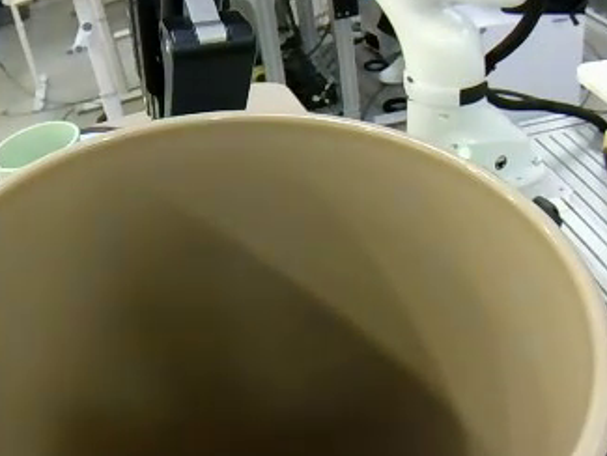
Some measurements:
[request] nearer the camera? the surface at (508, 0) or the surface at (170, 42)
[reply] Checking the surface at (508, 0) against the surface at (170, 42), the one with less depth is the surface at (170, 42).
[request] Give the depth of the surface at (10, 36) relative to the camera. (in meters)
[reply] Seen from the camera, the surface at (10, 36) lies at a depth of 4.60 m.
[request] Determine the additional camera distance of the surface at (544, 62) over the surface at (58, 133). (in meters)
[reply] The distance from the camera to the surface at (544, 62) minus the distance to the surface at (58, 133) comes out to 1.80 m.
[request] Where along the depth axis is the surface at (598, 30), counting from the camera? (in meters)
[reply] Along the camera's viewing axis, the surface at (598, 30) is 3.53 m out.
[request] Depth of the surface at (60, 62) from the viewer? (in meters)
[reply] The surface at (60, 62) sits 3.88 m from the camera.
